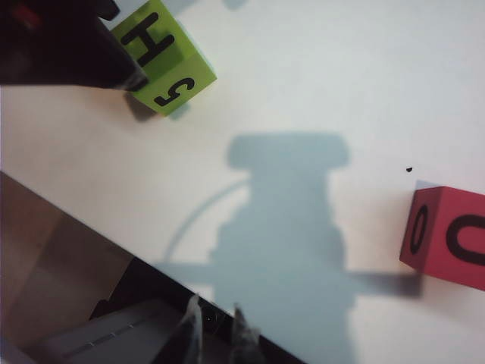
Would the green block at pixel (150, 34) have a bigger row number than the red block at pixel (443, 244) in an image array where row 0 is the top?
no
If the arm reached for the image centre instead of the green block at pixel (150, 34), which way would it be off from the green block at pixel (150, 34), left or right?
right
